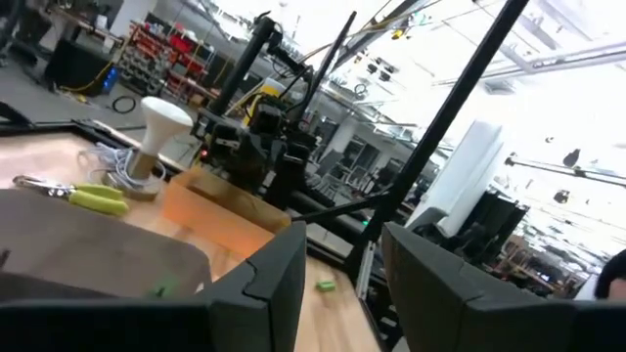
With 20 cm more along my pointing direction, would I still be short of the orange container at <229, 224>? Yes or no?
yes

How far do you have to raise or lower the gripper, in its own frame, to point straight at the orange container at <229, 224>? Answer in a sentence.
The up/down move of the end effector in its own frame that lines it up with the orange container at <229, 224> is 18.0 cm down.

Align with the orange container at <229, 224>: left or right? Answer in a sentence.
Relative to my fingers, the orange container at <229, 224> is on my left.

